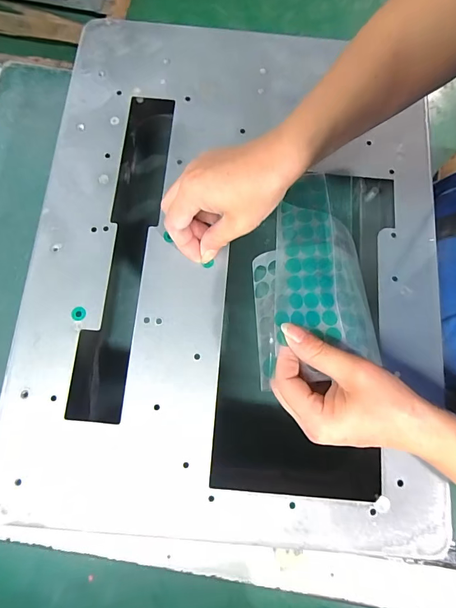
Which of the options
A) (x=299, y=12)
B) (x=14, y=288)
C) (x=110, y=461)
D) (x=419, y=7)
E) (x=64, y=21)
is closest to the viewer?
(x=419, y=7)

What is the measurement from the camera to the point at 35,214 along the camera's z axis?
0.458 meters

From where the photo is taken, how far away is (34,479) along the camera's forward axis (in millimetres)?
273

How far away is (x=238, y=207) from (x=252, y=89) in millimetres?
168

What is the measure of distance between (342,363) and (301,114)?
16.9 cm

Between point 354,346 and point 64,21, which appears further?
point 64,21

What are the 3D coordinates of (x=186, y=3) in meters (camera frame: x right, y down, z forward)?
(-0.161, -1.184, 1.356)

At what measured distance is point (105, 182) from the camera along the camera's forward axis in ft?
1.042

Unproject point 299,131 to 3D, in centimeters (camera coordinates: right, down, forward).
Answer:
(4.9, -11.7, 23.8)

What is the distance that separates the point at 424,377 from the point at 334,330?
0.096 m

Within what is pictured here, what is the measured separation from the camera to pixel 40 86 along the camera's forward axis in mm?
479

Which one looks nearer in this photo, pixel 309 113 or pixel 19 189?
pixel 309 113

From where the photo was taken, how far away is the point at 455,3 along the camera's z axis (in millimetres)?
216

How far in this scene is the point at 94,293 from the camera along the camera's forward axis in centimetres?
30.3

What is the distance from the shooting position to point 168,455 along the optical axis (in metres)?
0.280

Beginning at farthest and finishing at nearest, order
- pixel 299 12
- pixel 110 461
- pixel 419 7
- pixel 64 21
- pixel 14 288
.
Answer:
pixel 299 12
pixel 64 21
pixel 14 288
pixel 110 461
pixel 419 7

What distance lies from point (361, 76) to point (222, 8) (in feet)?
5.041

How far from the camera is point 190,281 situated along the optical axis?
30.4cm

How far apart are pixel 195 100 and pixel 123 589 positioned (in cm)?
48.0

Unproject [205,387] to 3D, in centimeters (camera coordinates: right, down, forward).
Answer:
(-1.7, 6.5, 28.9)

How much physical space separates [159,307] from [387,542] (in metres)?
0.244

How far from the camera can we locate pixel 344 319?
0.886ft

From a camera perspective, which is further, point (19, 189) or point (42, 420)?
point (19, 189)
